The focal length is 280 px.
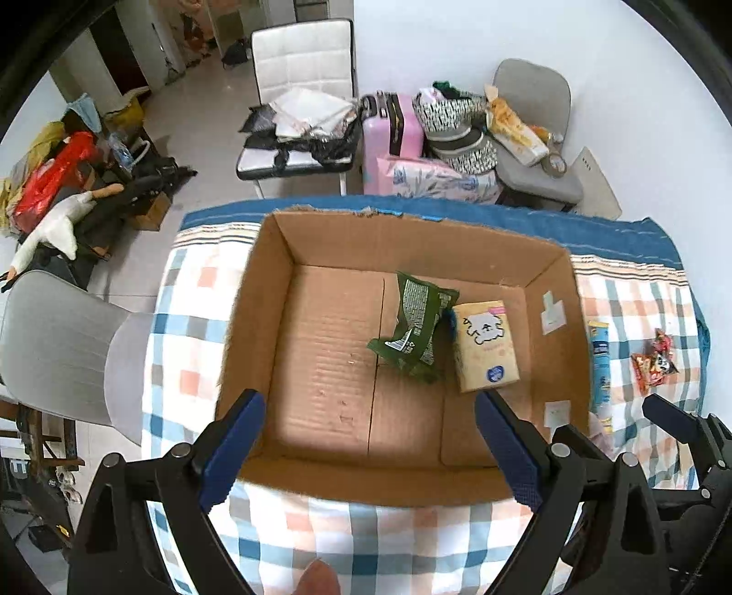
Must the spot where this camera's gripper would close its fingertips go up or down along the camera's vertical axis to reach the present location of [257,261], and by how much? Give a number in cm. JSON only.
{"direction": "up", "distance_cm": 8.4}

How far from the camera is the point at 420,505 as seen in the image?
170 millimetres

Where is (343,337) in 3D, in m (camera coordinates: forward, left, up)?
(0.328, 0.030, -0.030)

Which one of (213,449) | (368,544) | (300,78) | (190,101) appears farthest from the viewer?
(190,101)

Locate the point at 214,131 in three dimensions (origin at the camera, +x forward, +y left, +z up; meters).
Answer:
(1.573, 1.177, 1.376)

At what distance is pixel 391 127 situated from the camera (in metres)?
0.844

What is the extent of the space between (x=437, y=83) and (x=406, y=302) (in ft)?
3.542

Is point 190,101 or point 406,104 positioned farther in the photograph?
point 190,101

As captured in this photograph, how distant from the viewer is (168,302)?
13.16 inches

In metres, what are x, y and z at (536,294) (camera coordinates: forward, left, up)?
(0.323, -0.220, 0.022)

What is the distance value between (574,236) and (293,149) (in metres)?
0.889

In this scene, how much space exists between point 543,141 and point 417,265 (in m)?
1.103

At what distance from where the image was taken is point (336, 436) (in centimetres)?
28.8

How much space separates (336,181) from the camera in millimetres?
1309

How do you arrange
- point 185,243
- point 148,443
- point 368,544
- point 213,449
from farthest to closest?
point 185,243
point 148,443
point 368,544
point 213,449

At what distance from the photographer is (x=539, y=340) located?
1.007 feet

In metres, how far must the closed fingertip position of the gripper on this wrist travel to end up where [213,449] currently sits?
0.078

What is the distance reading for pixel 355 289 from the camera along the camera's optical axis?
34.7 cm

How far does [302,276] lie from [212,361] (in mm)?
159

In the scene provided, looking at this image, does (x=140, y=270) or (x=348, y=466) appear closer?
(x=348, y=466)

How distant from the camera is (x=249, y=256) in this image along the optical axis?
24.3 centimetres

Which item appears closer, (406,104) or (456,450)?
(456,450)

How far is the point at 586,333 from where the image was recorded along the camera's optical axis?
0.222m

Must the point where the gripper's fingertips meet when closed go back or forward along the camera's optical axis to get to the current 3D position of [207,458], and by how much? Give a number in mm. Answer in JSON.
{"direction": "back", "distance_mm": 66}

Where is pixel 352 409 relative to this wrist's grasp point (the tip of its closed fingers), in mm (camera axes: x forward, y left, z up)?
(169, 19, -75)

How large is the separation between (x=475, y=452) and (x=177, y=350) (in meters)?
0.399

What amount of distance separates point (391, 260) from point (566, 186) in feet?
3.359
